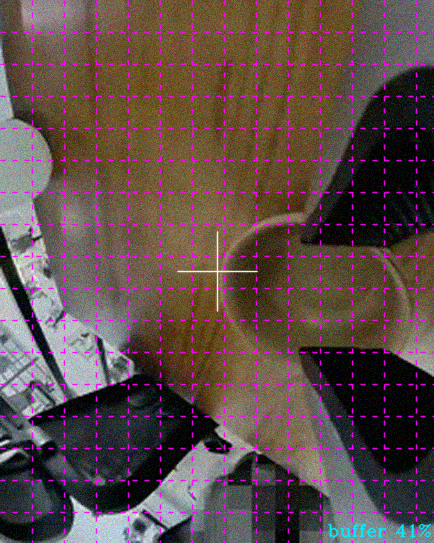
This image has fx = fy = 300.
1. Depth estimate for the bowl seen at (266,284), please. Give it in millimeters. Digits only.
228
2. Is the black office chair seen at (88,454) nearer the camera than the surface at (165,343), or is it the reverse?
surface at (165,343)
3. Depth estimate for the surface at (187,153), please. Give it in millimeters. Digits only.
232
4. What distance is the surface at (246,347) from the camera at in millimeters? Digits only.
329
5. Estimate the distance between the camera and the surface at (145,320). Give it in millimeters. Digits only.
410
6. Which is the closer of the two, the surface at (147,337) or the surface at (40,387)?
surface at (147,337)
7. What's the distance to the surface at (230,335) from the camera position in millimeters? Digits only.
332
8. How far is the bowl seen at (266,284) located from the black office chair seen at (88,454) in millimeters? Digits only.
546
